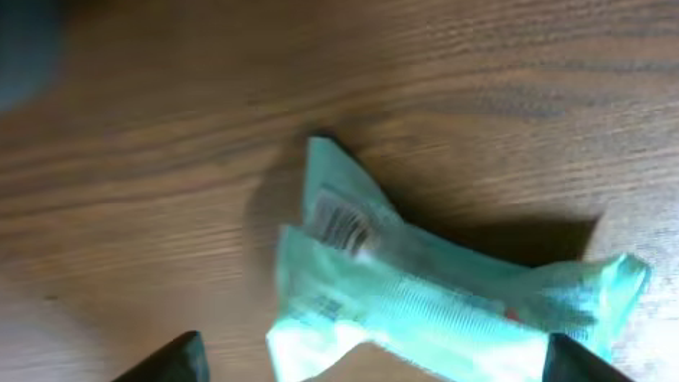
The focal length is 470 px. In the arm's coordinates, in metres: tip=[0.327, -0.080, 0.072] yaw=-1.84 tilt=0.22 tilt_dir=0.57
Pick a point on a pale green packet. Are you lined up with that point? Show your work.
Pale green packet: pixel (425, 303)
Going straight down, the gripper lands at: (410, 230)
Gap right in the image ≈ 0.008 m
Gap up in the image ≈ -0.012 m
Image right, in the arm's axes = (cos(yaw), sin(yaw)) = (cos(-1.84), sin(-1.84)) = (-0.266, -0.964)
Image up, in the arm's axes = (-sin(yaw), cos(yaw)) = (0.964, -0.266)
Move = gap right × image right + gap up × image up = 0.008 × (-0.266, -0.964) + (-0.012) × (0.964, -0.266) = (-0.014, -0.005) m
Goal = tip + move = (0.327, -0.080) + (-0.014, -0.005) = (0.313, -0.085) m
Distance to move = √((-0.014)² + (-0.005)²) = 0.015 m
Lined up (within 0.02 m)? 0.015 < 0.02, so yes
